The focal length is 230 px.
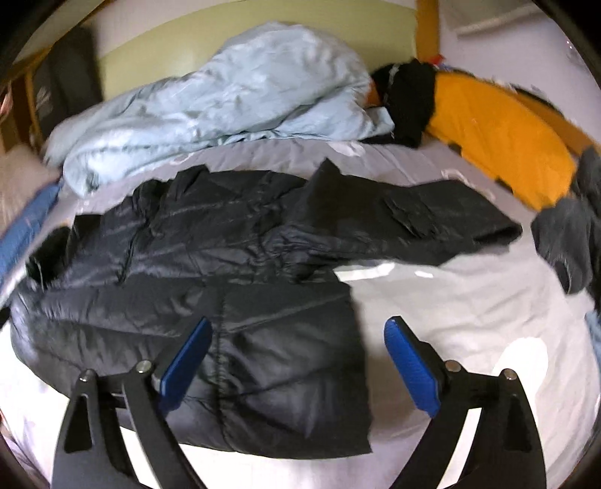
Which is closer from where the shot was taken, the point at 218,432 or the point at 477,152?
the point at 218,432

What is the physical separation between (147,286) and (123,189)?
0.447 m

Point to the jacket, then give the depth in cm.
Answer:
[233,271], 23.8 cm

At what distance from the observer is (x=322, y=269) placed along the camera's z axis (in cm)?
23.1

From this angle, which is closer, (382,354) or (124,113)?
(382,354)

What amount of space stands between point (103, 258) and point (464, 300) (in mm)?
493

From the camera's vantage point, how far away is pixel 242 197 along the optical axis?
1.070 ft

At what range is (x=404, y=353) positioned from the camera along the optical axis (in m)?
0.087

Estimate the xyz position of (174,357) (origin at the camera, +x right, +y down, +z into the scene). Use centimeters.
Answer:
(-4.8, 4.0, 7.4)

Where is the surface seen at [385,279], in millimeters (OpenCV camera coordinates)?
(90, 26, 225)

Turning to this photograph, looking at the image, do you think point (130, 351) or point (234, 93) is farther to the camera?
point (234, 93)

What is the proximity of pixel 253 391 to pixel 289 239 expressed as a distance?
0.478ft

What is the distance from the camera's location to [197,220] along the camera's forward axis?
0.988 feet

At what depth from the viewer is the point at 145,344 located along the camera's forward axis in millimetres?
172

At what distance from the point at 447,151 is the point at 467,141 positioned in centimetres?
7.1

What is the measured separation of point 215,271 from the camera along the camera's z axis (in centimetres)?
23.6

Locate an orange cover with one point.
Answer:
(500, 135)

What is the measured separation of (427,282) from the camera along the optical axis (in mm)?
215

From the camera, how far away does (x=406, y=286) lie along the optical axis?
0.216 meters
